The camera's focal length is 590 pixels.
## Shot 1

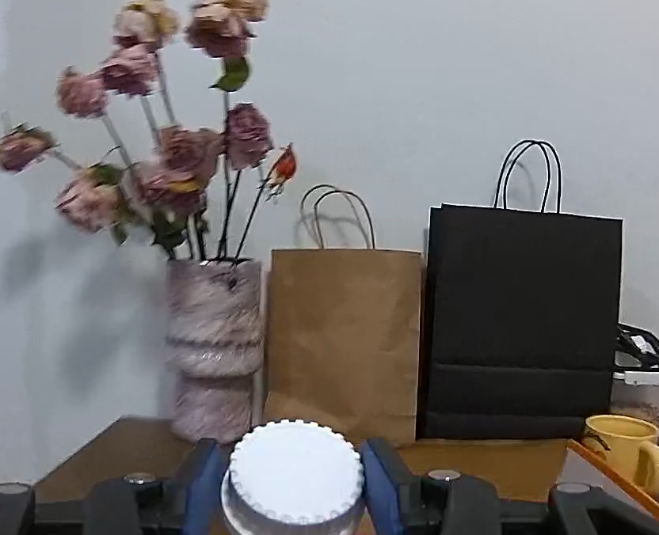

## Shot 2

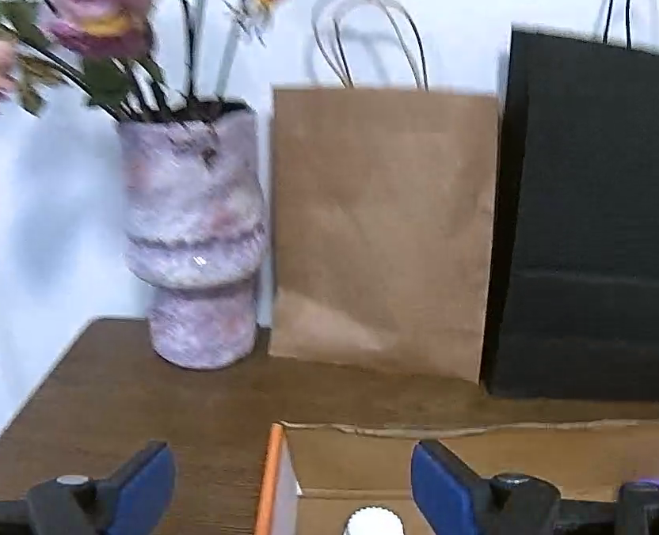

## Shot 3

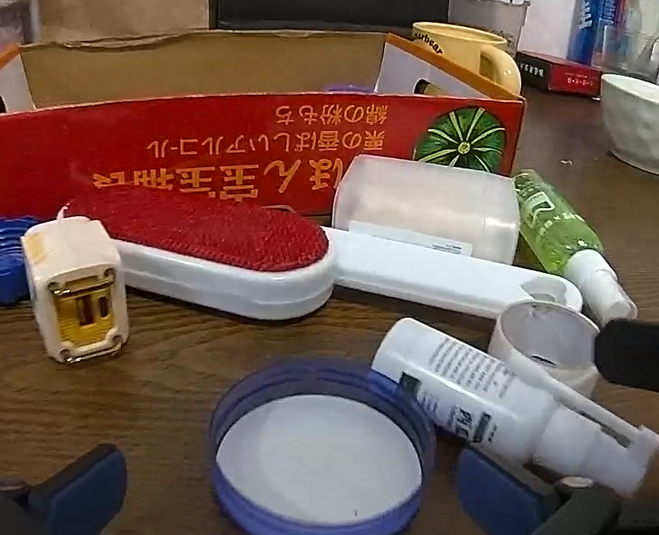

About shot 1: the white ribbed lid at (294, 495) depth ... 13.7 cm
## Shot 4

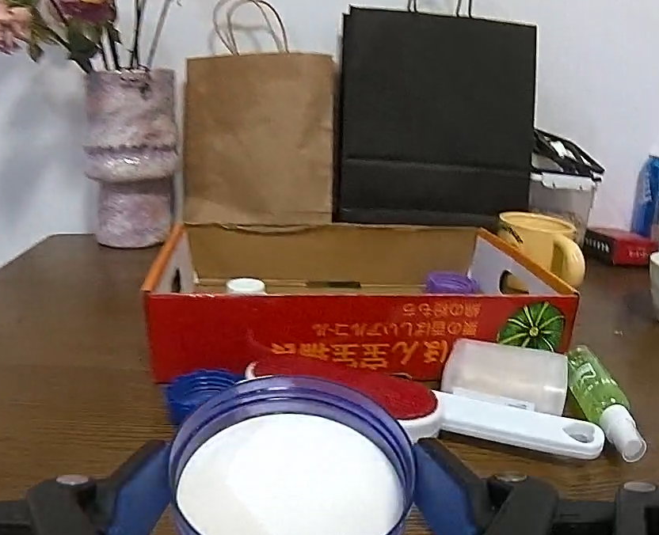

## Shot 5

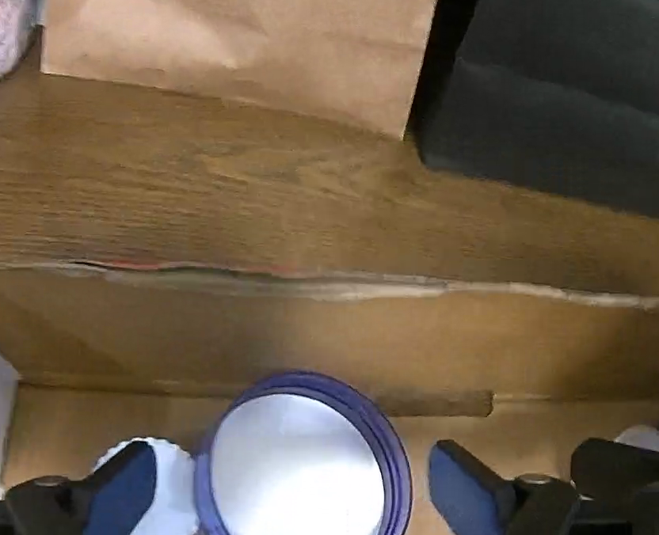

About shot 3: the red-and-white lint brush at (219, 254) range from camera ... 22.9 cm
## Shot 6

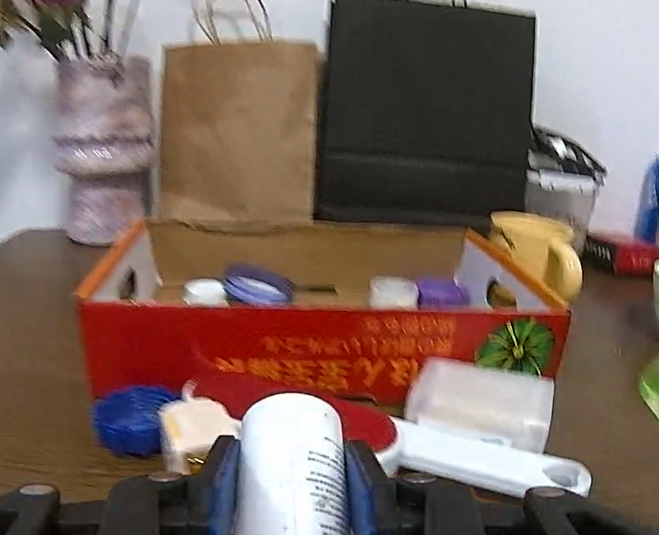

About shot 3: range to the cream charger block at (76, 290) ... 19.1 cm
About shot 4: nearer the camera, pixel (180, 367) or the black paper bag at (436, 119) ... Pixel (180, 367)
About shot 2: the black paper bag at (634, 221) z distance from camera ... 45.9 cm
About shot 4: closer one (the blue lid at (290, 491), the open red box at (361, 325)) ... The blue lid
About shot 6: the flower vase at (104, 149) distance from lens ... 67.3 cm
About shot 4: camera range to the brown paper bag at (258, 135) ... 77.7 cm
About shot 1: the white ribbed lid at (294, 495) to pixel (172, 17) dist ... 65.1 cm
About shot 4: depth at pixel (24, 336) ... 47.8 cm
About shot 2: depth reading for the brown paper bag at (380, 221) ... 53.0 cm
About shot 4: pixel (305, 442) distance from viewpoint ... 15.4 cm
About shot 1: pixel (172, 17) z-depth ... 65.0 cm
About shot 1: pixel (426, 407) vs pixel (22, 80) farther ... Pixel (22, 80)
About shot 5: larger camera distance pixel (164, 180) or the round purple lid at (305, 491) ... Pixel (164, 180)
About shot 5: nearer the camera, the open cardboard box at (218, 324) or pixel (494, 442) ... The open cardboard box at (218, 324)
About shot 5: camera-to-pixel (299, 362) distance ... 19.0 cm
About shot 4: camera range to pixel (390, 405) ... 34.9 cm
